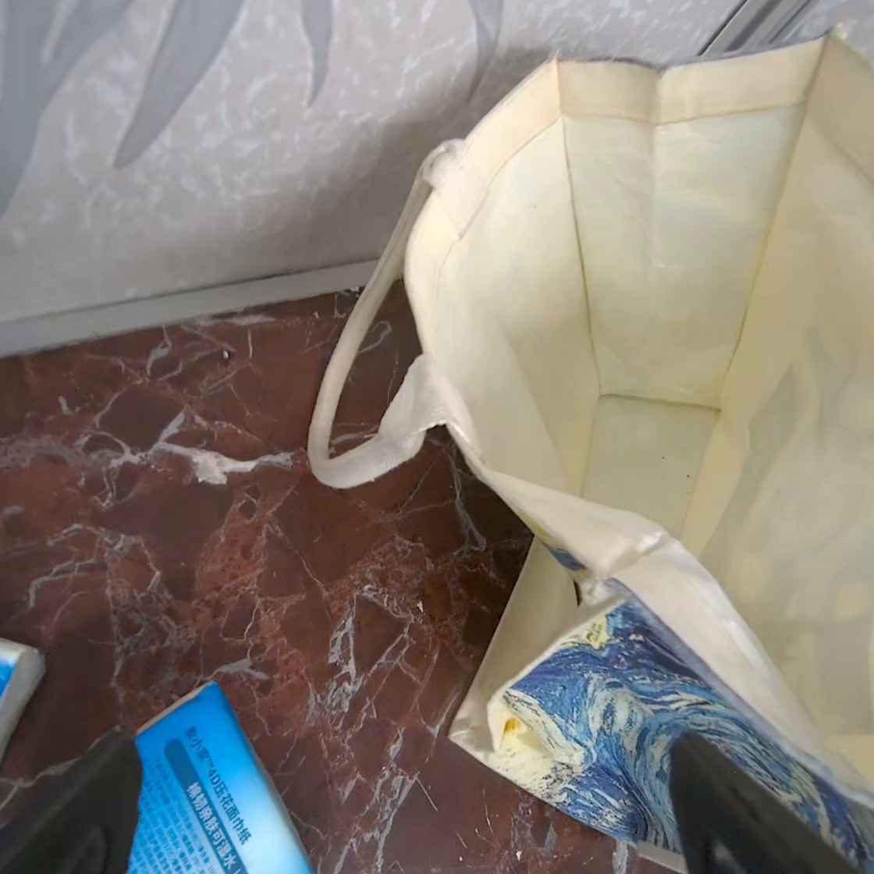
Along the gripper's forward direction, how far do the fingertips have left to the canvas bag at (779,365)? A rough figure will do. about 0.28 metres
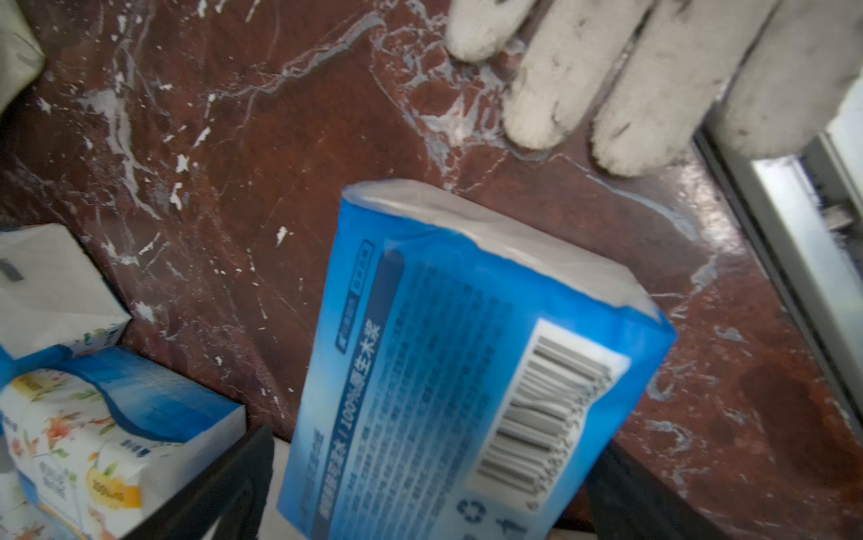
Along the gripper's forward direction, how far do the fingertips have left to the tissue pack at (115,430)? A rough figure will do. about 0.05 metres
